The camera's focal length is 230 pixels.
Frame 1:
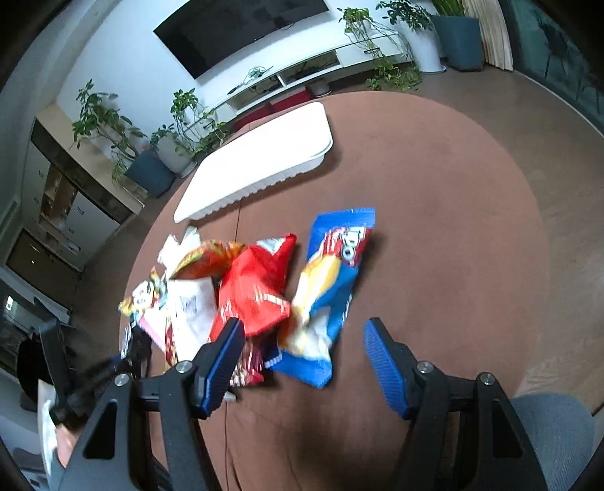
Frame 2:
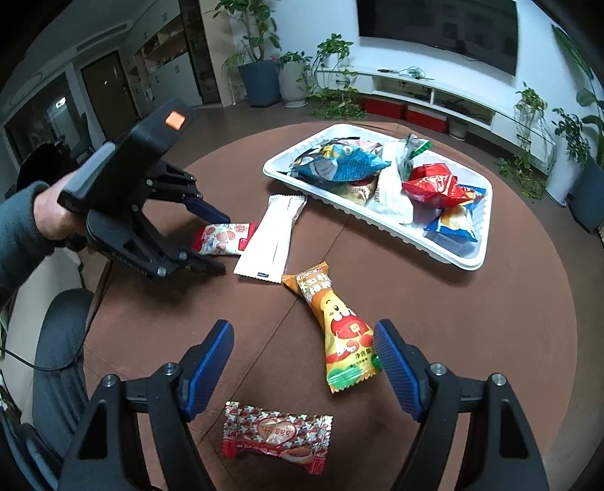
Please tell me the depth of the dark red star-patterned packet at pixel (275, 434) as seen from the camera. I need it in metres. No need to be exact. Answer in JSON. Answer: {"answer_m": 0.12}
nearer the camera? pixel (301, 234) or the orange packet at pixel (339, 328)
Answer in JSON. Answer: {"answer": "orange packet at pixel (339, 328)"}
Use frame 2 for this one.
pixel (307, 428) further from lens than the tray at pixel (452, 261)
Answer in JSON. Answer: {"answer": false}
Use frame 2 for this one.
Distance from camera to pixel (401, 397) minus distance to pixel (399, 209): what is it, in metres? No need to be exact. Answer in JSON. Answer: {"answer_m": -0.14}
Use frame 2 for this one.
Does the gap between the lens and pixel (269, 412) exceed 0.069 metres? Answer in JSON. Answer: {"answer": true}
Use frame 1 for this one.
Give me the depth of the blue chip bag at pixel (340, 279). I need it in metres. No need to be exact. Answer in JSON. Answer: {"answer_m": 0.16}
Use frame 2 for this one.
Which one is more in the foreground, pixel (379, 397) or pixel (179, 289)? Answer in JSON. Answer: {"answer": "pixel (379, 397)"}
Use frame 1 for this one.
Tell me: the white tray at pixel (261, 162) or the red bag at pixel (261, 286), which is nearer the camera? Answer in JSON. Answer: {"answer": "red bag"}
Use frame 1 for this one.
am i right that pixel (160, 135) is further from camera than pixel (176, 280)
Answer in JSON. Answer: {"answer": true}
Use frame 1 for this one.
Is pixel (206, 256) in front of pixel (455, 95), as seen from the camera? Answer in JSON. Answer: {"answer": true}
